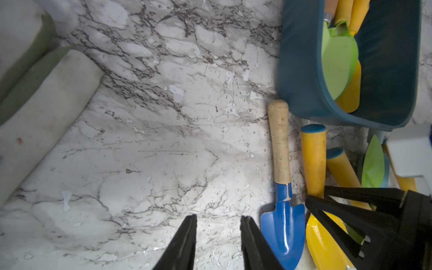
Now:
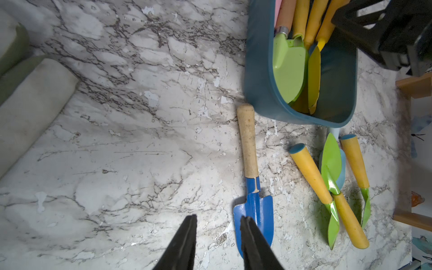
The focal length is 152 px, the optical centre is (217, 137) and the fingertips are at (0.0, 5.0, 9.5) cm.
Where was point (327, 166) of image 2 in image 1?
[367, 173]
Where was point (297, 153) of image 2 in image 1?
[334, 158]
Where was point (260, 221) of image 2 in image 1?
[290, 231]
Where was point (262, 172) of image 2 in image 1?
[293, 176]
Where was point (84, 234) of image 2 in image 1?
[107, 236]
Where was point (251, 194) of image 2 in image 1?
[281, 202]
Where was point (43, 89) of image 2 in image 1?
[68, 83]
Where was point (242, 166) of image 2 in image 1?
[272, 169]
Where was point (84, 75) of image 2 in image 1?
[109, 68]
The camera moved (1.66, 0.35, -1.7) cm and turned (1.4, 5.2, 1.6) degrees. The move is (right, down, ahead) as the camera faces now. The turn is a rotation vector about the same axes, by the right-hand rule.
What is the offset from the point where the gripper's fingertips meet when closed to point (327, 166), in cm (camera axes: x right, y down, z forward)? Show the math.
Same point in image 1: (367, 173)
Lens distortion: small
With the camera's turn undone = (367, 173) rotated by (-1.4, -5.2, -1.6) degrees = (344, 170)
Shift in x = 344 - 327 = 17 px
Pixels from centre = 344 - 217 = 127 px
Depth = (focal length * move right - pixels from centre * move ahead) / shift = (152 * 1.66 - 127 * (-1.7)) / 17 = (252.32 - (-215.9)) / 17 = 468.22 / 17 = 27.5 cm
Right of the camera: about 20.0 cm
Down from the camera: about 4.9 cm
Offset = (right, down, depth) - fingertips = (20.0, 4.9, 27.5) - (0.0, 5.0, 9.5) = (20.0, -0.1, 18.0) cm
Between the fingers? no
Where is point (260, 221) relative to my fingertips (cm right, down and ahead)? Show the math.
Same point in image 1: (290, 231)
Lens distortion: small
With the camera's turn undone = (290, 231) rotated by (-1.4, -5.2, -1.6) degrees = (277, 231)
Shift in x = 277 - 260 = 17 px
Pixels from centre = 277 - 217 = 60 px
Depth = (focal length * move right - pixels from centre * move ahead) / shift = (152 * 1.66 - 60 * (-1.7)) / 17 = (252.32 - (-102)) / 17 = 354.32 / 17 = 20.8 cm
Right of the camera: about 5.9 cm
Down from the camera: about 10.7 cm
Offset = (right, down, depth) - fingertips = (5.9, 10.7, 20.8) - (0.0, 5.0, 9.5) = (5.9, 5.7, 11.3) cm
Between the fingers? no
